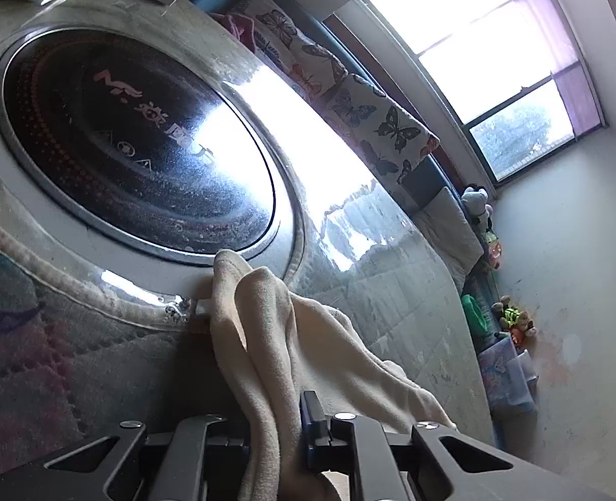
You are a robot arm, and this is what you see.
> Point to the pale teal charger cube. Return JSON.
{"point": null}
> Less than 80 millimeters between the lens and the surface at (48, 326)? Return JSON.
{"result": false}
> Point to a cream cloth, then give the depth in mm. Return JSON.
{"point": [277, 318], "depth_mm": 153}
> How far from the camera would you say the surface at (157, 170) is (mm)? Return JSON.
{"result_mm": 206}
